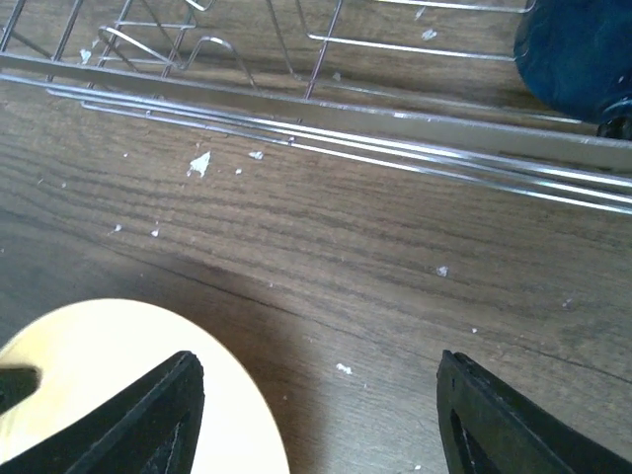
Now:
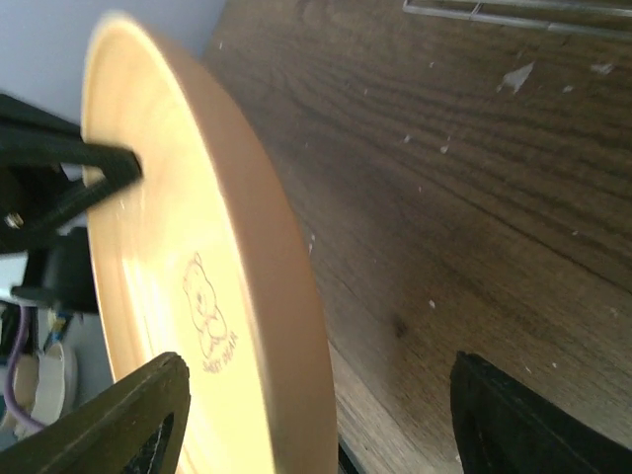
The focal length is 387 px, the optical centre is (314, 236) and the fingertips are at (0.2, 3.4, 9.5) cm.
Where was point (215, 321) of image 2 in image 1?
out of view
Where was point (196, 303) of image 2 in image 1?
out of view
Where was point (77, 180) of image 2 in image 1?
out of view
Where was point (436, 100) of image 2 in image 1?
[138, 188]
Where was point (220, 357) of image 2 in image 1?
out of view
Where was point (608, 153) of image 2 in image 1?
[276, 218]
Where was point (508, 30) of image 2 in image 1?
[182, 126]
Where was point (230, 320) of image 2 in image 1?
out of view
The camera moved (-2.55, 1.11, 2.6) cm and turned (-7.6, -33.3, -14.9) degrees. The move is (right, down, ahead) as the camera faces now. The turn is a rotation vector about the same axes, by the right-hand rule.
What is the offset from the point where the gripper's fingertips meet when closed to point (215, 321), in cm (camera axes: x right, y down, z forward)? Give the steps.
Match in image 1: out of view, so can't triangulate
Estimated depth ≈ 14.4 cm
Right of the camera = (x - centre x) × depth / focal length = (215 - 314) × 14.4 / 387 = -3.7 cm
Down from the camera = (y - centre y) × depth / focal length = (321 - 236) × 14.4 / 387 = 3.2 cm
From the fingertips = (right, down, depth) - fingertips = (-3.7, 3.2, 14.4) - (0.2, 3.4, 9.5) = (-3.9, -0.2, 4.9) cm
Between the fingers? no
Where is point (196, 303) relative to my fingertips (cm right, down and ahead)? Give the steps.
Match in image 1: out of view, so can't triangulate
Estimated depth ≈ 16.2 cm
Right of the camera = (x - centre x) × depth / focal length = (196 - 314) × 16.2 / 387 = -4.9 cm
Down from the camera = (y - centre y) × depth / focal length = (303 - 236) × 16.2 / 387 = 2.8 cm
From the fingertips = (right, down, depth) - fingertips = (-4.9, 2.8, 16.2) - (0.2, 3.4, 9.5) = (-5.1, -0.6, 6.7) cm
Between the fingers? no
